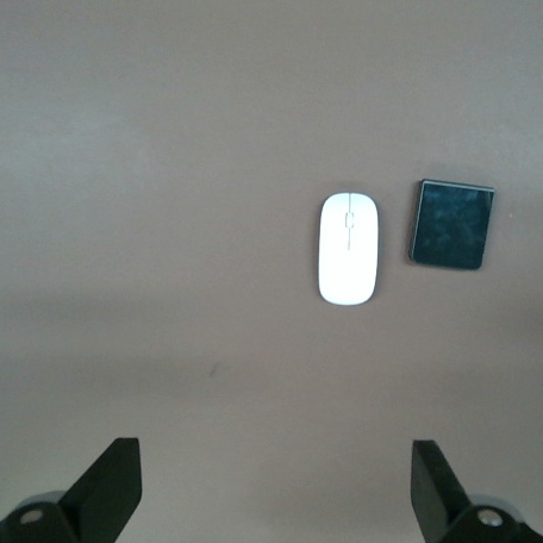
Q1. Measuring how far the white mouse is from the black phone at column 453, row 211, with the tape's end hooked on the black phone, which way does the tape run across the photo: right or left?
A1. left

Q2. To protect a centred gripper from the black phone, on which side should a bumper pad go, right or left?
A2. right

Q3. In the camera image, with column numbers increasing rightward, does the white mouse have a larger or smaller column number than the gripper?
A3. larger

